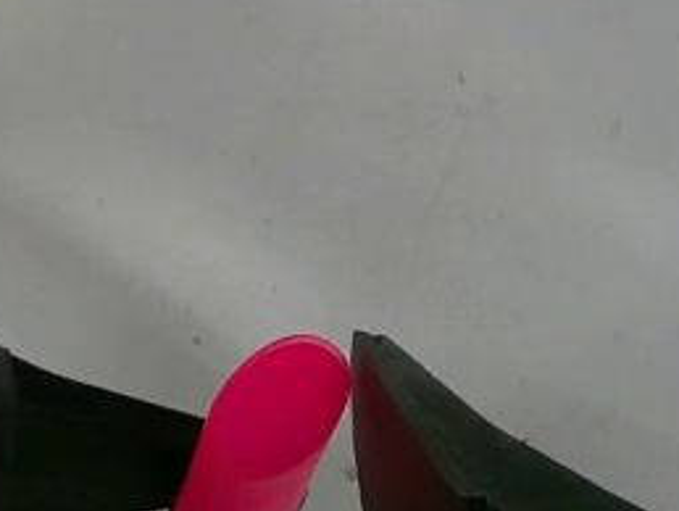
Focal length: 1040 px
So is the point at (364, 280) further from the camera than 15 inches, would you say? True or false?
false
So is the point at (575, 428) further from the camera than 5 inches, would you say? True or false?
true
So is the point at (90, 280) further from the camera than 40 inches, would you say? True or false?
false
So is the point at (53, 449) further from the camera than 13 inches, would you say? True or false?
false
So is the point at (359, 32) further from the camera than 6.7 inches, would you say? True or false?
true
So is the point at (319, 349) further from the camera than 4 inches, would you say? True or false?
true
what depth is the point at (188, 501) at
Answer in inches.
6.0
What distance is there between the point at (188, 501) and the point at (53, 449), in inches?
1.3
